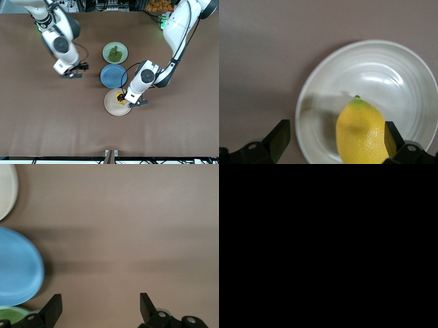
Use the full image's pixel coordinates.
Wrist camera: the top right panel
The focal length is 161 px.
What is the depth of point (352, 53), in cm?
20.3
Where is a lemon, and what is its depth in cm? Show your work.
Location: (363, 136)
Edge pixels: (336, 144), (386, 122)
Size in pixels = √((386 - 336)² + (144 - 122)²) = 55 px
Actual size ≈ 6.0 cm
Distance = focal length × actual size / size in pixels = 161 × 6.0 / 55 = 17.6 cm
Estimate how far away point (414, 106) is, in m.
0.237
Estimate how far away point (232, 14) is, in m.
0.186
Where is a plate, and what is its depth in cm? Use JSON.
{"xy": [388, 75], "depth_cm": 22.4}
